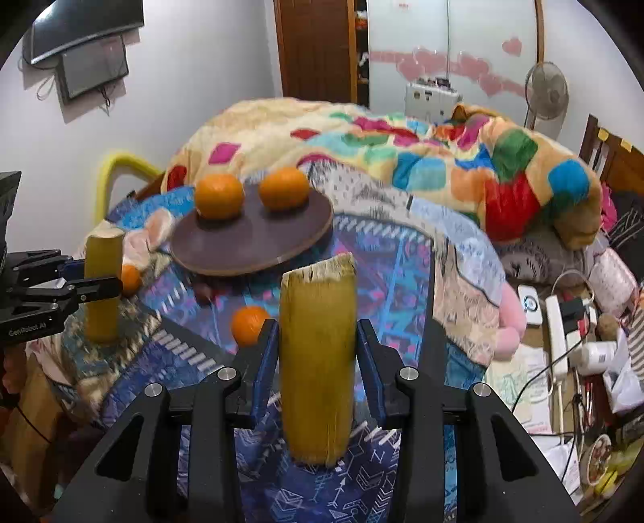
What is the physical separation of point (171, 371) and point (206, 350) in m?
0.036

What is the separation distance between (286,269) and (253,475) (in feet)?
0.592

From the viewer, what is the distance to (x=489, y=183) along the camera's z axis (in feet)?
1.353

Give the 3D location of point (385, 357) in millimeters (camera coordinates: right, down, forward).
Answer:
(27, 34, 86)

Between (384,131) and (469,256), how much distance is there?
0.565m

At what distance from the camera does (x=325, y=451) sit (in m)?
0.106

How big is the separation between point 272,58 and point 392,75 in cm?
143.0

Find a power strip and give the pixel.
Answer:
(559, 322)

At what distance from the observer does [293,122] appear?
69.9 centimetres

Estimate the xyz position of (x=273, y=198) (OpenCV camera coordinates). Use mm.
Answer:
(-50, -81, 286)

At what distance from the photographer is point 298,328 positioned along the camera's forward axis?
10.5cm

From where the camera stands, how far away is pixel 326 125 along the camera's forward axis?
687 millimetres

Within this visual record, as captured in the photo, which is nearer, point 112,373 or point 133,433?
point 133,433

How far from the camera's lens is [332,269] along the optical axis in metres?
0.107

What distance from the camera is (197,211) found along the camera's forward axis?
0.308 metres

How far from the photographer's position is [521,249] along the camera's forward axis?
0.399 m

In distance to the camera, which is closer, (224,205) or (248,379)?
(248,379)

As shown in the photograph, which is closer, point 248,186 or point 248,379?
point 248,379
